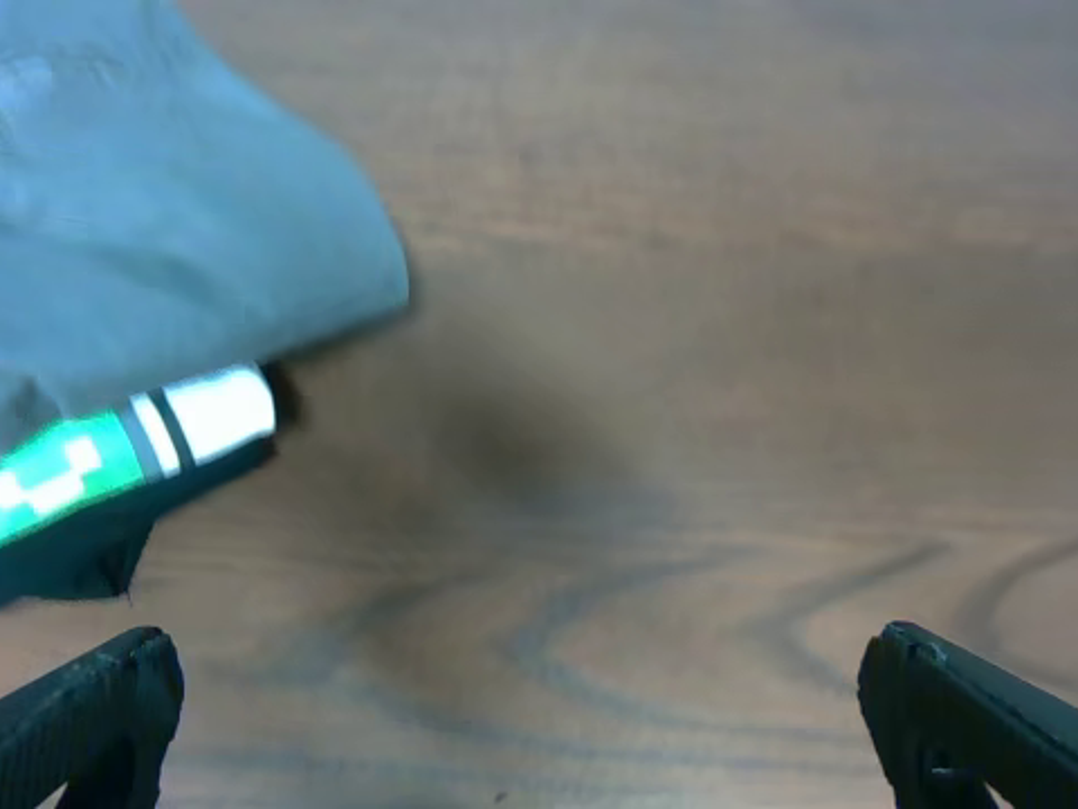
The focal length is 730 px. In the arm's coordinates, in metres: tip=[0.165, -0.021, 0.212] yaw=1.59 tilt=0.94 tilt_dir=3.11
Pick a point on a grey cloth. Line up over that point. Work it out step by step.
Grey cloth: pixel (93, 232)
Spot straight below the gripper: (475, 748)
Gap right in the picture ≈ -0.145 m
Gap up in the picture ≈ 0.159 m
Picture right, in the arm's axes = (cos(yaw), sin(yaw)) = (cos(1.59), sin(1.59)) = (-0.019, 1.000)
Picture up, in the arm's axes = (-sin(yaw), cos(yaw)) = (-1.000, -0.019)
Move = gap right × picture right + gap up × picture up = -0.145 × (-0.019, 1.000) + 0.159 × (-1.000, -0.019) = (-0.156, -0.148) m
Target = tip + move = (0.165, -0.021) + (-0.156, -0.148) = (0.009, -0.169) m
Length of the move = √((-0.156)² + (-0.148)²) = 0.215 m
Lined up before moving (within 0.02 m)? 0.215 ≥ 0.02, so no
